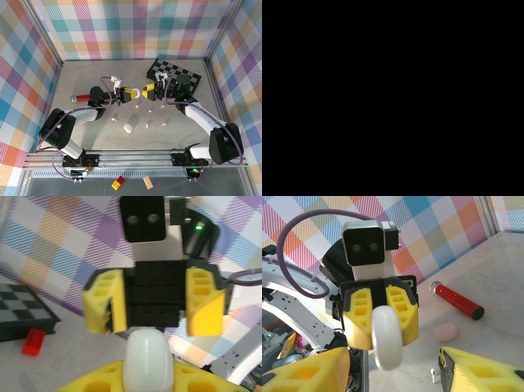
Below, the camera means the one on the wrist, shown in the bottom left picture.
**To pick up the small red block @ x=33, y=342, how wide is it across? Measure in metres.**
0.032

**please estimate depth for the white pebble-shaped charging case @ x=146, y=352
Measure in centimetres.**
7.0

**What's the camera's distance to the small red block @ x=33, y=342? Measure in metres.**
0.405

